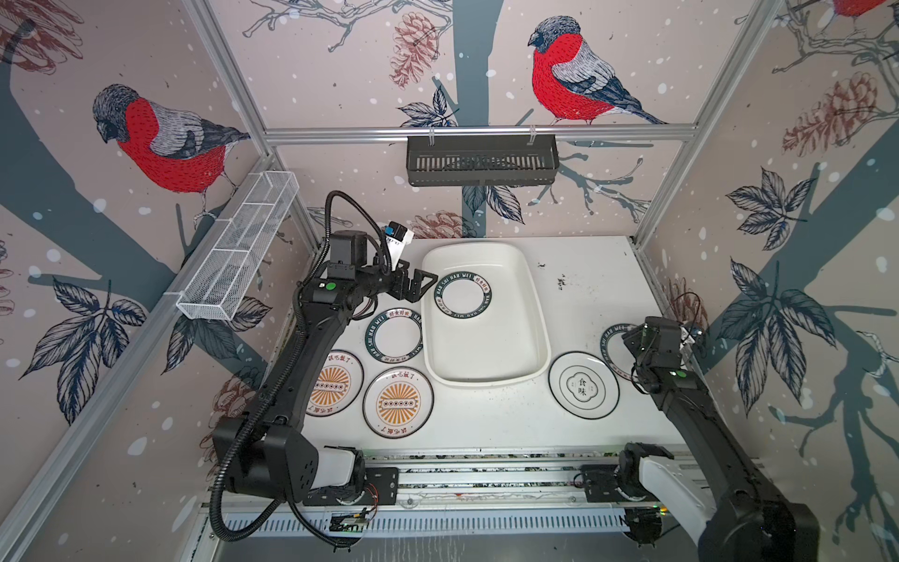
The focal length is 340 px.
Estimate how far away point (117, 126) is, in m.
0.577
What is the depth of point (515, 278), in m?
1.108
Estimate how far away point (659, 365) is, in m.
0.640
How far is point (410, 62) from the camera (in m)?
0.843
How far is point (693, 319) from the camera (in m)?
0.991
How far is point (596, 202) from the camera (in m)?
1.154
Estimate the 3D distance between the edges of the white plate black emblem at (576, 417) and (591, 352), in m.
0.180
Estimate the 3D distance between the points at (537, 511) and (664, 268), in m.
0.833
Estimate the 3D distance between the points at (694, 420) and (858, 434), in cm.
32.8
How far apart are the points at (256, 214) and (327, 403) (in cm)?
51.7
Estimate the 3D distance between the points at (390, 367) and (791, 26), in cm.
116.2
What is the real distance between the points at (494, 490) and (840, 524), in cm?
62.8
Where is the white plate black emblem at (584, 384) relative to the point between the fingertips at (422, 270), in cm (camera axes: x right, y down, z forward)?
40.9, 29.6, 11.2
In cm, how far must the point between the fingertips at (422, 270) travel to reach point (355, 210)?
20.2
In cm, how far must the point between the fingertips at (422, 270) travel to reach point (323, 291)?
26.6
